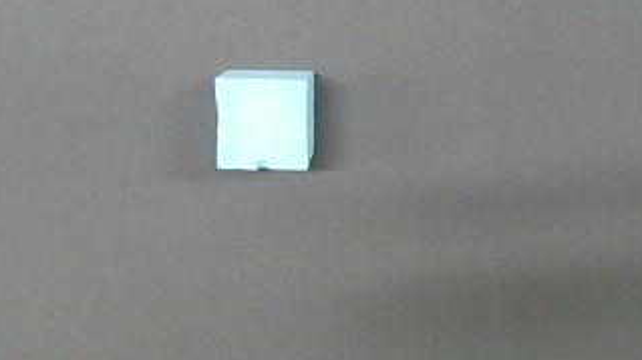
A grasp on the blue block requires a jaw opening of about 6.1 centimeters.
Judging by eye, the blue block is 50.4 centimeters from the camera.
